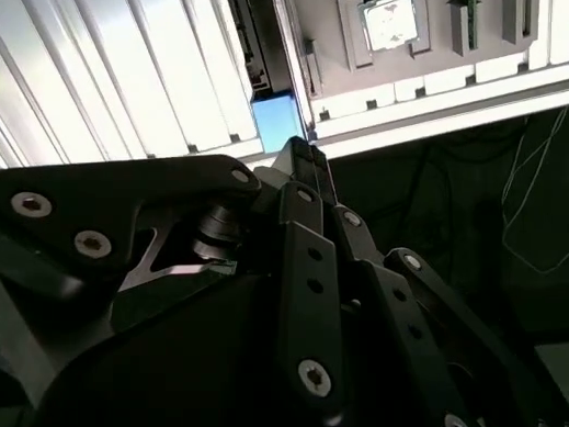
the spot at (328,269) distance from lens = 9.5 cm
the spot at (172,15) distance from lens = 32.1 cm
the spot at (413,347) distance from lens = 8.2 cm
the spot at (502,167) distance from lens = 132.3 cm
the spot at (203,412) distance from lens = 6.2 cm
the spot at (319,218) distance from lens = 11.9 cm
